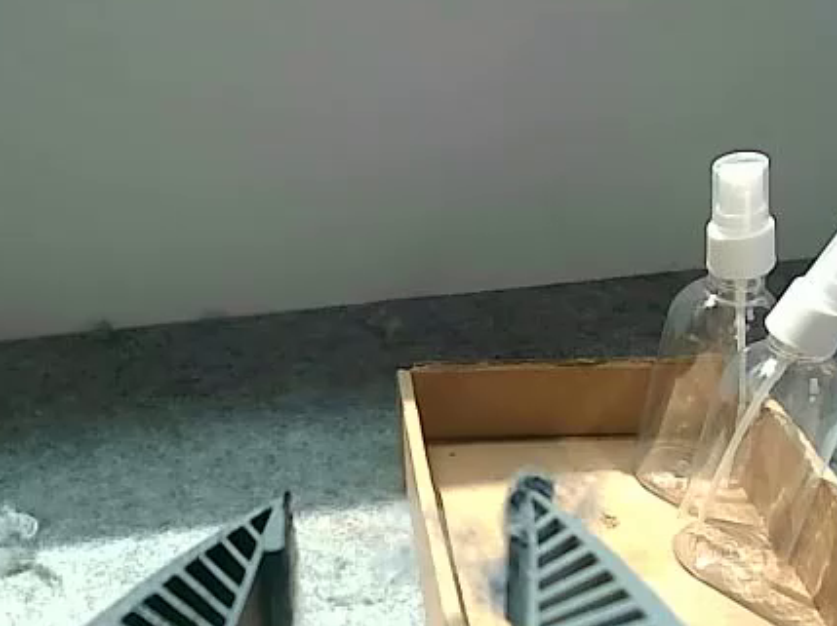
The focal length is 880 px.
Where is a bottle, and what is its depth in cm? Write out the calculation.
Pixel: (717, 314)
Edges: (662, 497), (766, 157)
Size in pixels = sqrt((766 - 662)**2 + (497 - 157)**2) = 356 px
True size ~ 14.3 cm
Distance from the camera = focal length * true size / size in pixels = 880 * 14.3 / 356 = 35.3 cm
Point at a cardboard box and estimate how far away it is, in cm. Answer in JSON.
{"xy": [478, 422], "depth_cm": 40.0}
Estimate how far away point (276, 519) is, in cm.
13.0
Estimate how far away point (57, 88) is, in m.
0.422
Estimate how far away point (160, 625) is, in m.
0.105
